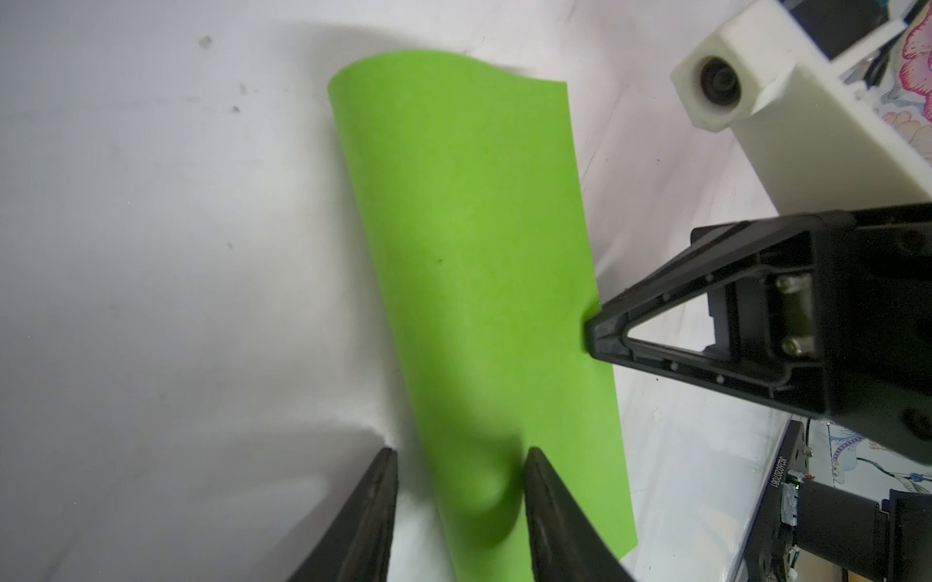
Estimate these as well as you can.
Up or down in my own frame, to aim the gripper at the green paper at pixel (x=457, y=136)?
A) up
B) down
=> A)
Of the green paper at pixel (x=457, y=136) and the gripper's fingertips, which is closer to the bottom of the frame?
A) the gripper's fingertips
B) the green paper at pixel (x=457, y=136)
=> A)
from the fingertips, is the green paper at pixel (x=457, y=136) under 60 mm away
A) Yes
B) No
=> B)
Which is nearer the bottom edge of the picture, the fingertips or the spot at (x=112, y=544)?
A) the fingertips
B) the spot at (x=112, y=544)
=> B)
